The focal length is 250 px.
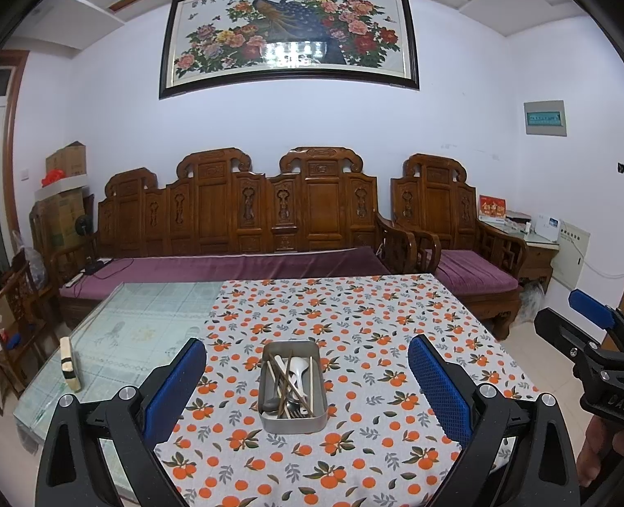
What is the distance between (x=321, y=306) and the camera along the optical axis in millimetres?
774

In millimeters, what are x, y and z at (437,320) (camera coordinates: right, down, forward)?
(381, 197, 677)

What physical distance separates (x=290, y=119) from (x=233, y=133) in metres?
0.375

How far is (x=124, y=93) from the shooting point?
124.0 centimetres

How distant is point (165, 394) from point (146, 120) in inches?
78.89

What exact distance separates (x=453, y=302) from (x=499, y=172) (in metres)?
1.520

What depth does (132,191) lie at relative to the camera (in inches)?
57.61

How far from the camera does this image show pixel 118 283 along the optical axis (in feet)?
3.678

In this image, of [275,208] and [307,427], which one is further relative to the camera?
[275,208]

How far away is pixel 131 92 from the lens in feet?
4.096

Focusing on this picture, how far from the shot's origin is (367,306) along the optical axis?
768 millimetres

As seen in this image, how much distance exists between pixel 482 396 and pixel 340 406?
44.0 cm

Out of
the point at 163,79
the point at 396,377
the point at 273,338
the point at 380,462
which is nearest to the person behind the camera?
the point at 380,462

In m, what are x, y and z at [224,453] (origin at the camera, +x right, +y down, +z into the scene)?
(-0.148, 0.338, 0.309)

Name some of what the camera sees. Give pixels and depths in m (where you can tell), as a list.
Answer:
- rectangular metal tin [293, 387]: 0.452 m
- glass-topped table [144, 321]
- orange-patterned tablecloth [349, 338]: 0.625 m
- small cream block [70, 368]
- carved wooden sofa [243, 223]: 1.536 m
- armchair [464, 239]: 1.584 m

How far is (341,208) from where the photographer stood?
1555mm

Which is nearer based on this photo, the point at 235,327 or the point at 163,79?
the point at 235,327

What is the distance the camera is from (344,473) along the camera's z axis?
0.283 m
